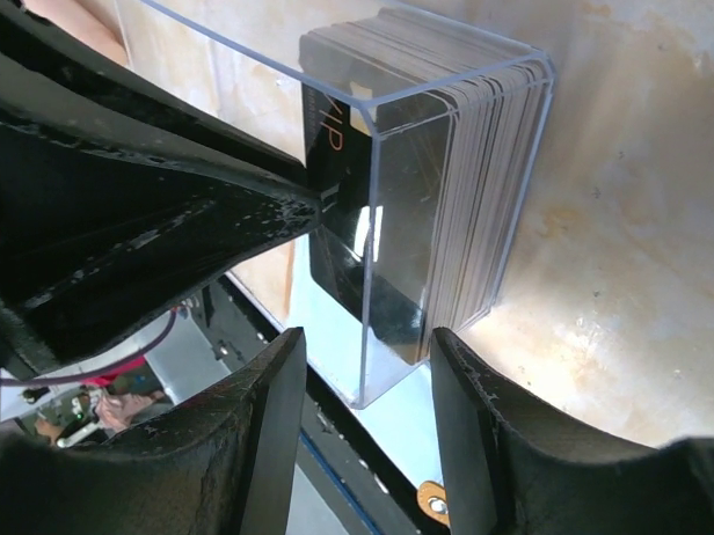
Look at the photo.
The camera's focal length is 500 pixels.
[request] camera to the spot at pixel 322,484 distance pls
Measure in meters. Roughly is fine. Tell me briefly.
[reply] From the lens, the spot at pixel 322,484 is about 0.41 meters away.
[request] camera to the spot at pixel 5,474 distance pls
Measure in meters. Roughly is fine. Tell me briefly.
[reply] From the lens, the spot at pixel 5,474 is about 0.03 meters away.
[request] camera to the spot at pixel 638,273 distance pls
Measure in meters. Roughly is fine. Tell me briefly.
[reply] From the lens, the spot at pixel 638,273 is about 0.13 meters away.
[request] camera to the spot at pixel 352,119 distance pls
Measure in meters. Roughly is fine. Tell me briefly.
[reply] From the lens, the spot at pixel 352,119 is about 0.13 meters away.
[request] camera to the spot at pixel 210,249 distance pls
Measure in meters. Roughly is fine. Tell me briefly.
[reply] From the lens, the spot at pixel 210,249 is about 0.14 meters away.
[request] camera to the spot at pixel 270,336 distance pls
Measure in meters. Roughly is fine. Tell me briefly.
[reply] From the lens, the spot at pixel 270,336 is about 0.39 meters away.
